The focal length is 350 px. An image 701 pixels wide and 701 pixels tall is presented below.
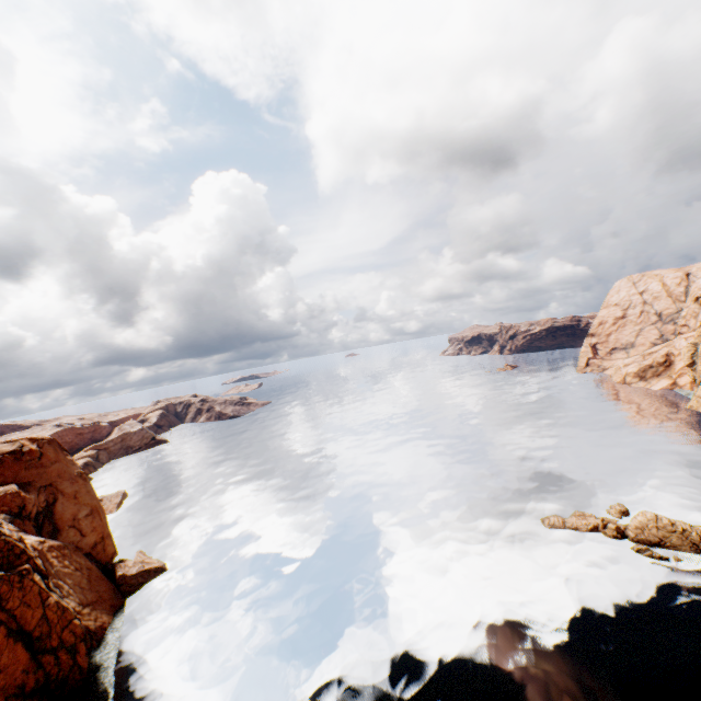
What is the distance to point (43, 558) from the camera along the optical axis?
34.6 meters

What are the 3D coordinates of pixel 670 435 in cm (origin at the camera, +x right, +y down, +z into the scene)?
(5156, 1366, 5641)

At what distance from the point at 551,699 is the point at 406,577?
48.8 feet

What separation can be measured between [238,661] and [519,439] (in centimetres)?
5582

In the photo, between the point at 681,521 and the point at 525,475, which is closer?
the point at 681,521

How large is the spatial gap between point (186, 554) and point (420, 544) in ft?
102

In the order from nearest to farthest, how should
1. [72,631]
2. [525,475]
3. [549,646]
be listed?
[549,646] → [72,631] → [525,475]

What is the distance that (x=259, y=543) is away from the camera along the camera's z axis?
153 feet

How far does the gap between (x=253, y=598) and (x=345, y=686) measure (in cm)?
1460

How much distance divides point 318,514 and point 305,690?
25.7 metres

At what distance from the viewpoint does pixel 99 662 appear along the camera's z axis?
31.5 m

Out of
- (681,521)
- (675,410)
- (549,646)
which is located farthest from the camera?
(675,410)

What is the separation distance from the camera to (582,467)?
51.4m

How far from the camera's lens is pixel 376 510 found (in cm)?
4950

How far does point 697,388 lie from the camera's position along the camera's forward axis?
69.8 m

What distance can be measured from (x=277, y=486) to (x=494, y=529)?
38.5 metres

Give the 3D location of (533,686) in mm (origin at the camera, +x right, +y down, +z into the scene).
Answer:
(12260, 22434, 23422)

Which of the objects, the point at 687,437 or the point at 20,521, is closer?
the point at 20,521

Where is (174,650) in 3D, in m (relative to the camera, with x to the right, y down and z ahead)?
(-15.89, 27.07, 31.67)

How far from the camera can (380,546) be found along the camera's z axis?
41375 millimetres

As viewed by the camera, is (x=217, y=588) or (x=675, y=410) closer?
(x=217, y=588)

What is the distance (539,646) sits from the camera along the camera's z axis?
85.3 feet

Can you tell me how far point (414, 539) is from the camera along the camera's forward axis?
136ft
